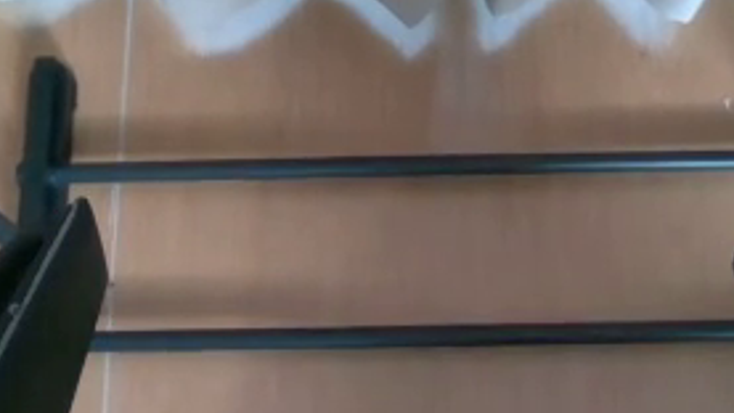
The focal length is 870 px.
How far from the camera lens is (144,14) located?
2.961 feet

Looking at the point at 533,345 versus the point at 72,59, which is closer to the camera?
the point at 533,345

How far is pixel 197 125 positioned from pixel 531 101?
1.078 feet

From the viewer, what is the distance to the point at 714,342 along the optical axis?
0.770m

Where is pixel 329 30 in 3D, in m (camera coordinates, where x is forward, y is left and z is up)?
(0.896, 0.038, 0.179)

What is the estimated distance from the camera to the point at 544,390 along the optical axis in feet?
2.488

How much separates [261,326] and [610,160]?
359mm

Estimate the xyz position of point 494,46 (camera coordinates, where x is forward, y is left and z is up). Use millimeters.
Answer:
(886, -129, 161)

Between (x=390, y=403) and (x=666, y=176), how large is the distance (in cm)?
34.1

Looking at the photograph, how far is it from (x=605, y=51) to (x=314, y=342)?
41.7cm

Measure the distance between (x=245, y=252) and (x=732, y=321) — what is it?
17.43 inches

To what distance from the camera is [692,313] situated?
78.0cm

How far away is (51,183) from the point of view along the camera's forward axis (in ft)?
2.618

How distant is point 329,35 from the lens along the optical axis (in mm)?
893

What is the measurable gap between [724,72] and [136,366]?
0.636 meters

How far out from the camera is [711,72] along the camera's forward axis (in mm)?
872

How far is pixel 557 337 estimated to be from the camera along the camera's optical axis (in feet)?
2.484

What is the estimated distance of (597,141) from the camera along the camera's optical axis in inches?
33.32

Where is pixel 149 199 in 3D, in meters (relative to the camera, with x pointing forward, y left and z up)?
(0.825, 0.206, 0.006)
